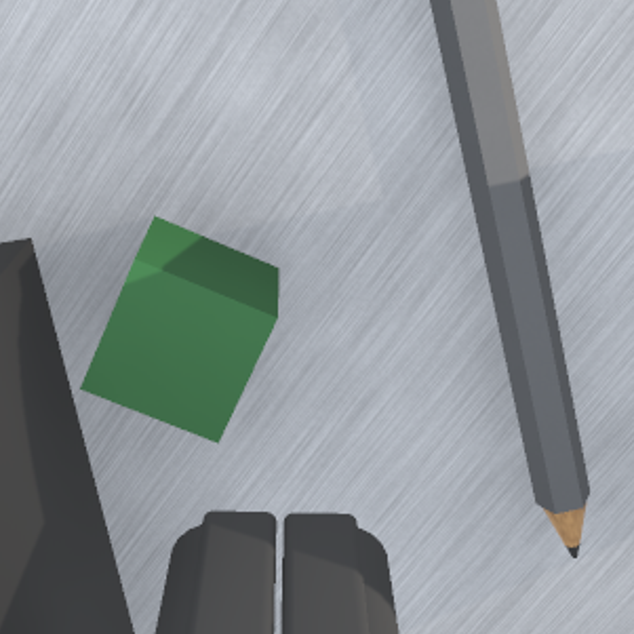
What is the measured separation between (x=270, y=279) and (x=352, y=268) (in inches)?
0.62

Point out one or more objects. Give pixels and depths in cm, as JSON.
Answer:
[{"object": "pencil", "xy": [487, 123], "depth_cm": 15.3}, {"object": "block", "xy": [186, 331], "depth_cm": 15.0}]

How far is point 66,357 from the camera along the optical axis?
0.576 ft

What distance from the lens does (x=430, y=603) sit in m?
0.197

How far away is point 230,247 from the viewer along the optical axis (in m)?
0.169

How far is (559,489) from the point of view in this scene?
0.177 meters

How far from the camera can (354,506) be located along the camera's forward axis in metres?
0.188

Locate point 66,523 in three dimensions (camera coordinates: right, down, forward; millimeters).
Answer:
(-41, 33, 163)

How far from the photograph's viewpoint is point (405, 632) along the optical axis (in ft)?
0.653

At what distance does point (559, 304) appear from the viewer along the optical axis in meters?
0.174

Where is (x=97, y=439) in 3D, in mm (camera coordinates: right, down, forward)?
(-40, 22, 182)

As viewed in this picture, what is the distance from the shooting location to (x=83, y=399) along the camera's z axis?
179mm
